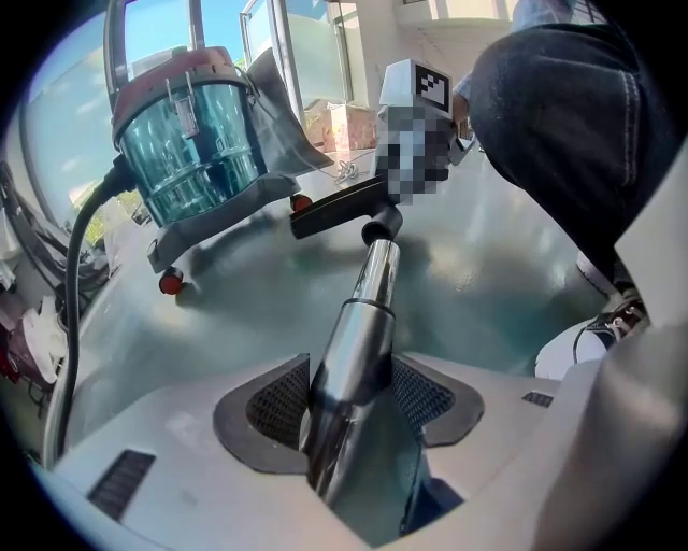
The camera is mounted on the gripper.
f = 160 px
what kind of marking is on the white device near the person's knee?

it has a black and white square marker made of blocky shapes, like a printed tag.

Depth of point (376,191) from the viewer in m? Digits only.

0.213

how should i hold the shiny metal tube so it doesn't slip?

grip it firmly around the middle

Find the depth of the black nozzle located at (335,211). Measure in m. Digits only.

0.221

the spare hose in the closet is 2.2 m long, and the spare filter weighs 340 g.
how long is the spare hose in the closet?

2.2 m

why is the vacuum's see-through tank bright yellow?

it isn't yellow, the tank is a teal or blue-green color.

